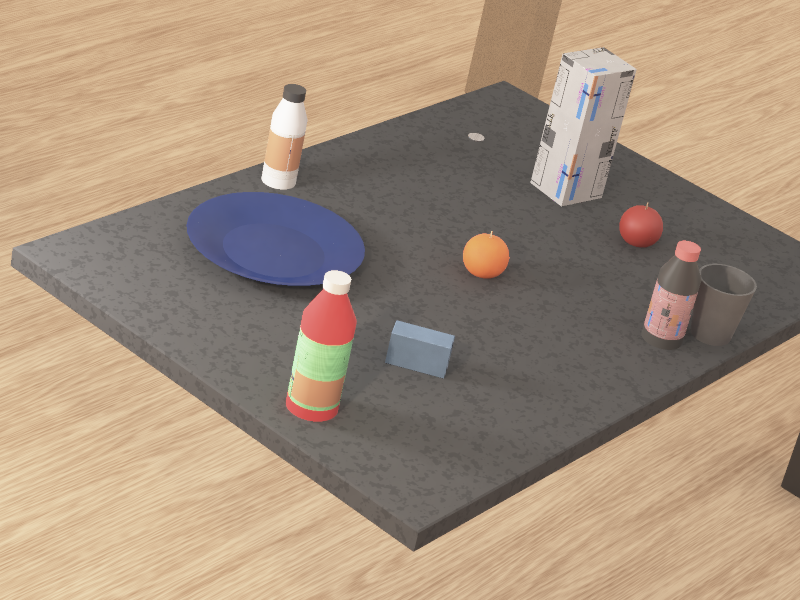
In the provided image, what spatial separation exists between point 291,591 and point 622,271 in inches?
38.51

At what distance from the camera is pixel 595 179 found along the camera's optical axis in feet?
9.829

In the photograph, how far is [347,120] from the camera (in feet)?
16.559

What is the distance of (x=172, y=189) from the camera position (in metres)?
4.605

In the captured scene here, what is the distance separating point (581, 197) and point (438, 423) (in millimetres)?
642

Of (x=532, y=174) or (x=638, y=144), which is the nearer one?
(x=532, y=174)

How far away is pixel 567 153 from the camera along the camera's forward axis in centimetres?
295.1

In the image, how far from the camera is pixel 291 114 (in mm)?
2819

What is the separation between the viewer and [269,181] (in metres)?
2.869

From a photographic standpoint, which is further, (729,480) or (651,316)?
(729,480)

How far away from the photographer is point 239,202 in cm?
278.3

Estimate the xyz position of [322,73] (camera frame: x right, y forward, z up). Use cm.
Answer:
(-19.2, 524.1, 56.0)

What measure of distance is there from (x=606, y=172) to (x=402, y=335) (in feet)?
1.961

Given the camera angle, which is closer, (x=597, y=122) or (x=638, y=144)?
(x=597, y=122)

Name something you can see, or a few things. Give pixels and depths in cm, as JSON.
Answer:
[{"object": "bottle", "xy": [673, 298], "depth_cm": 266.5}]

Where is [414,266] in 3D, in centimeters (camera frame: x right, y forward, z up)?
(1.9, 276.3, 4.4)

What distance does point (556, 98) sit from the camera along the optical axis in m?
2.948

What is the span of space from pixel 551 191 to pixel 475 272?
0.293 metres
